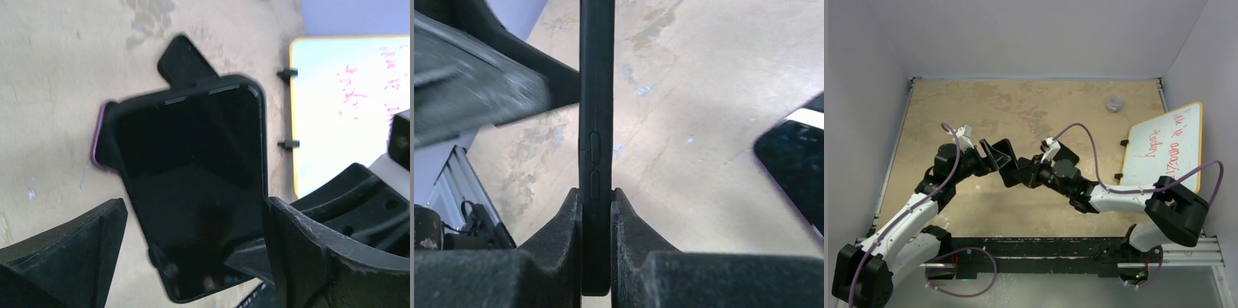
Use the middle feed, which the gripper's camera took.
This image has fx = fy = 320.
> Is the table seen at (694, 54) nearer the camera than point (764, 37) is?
no
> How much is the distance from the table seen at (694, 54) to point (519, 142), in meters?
0.289 meters
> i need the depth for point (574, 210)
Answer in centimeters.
11.0 centimeters
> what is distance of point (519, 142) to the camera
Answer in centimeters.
47.8 centimeters
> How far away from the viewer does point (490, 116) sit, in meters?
0.118 meters
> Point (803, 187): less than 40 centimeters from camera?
yes
